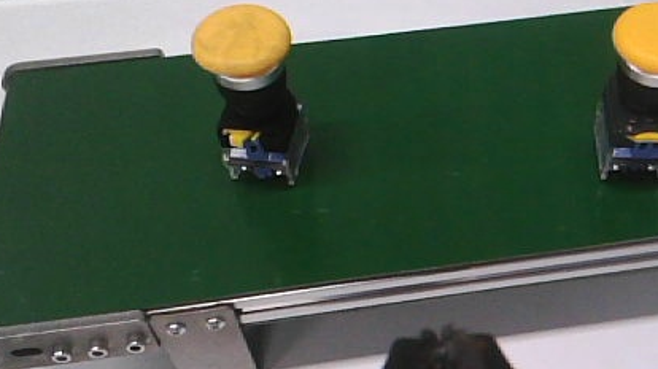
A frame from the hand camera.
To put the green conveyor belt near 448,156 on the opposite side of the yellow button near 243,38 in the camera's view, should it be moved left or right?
left

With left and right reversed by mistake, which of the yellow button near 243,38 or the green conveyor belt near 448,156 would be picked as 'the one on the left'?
the green conveyor belt

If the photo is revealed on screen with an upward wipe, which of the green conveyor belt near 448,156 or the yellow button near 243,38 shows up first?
the green conveyor belt

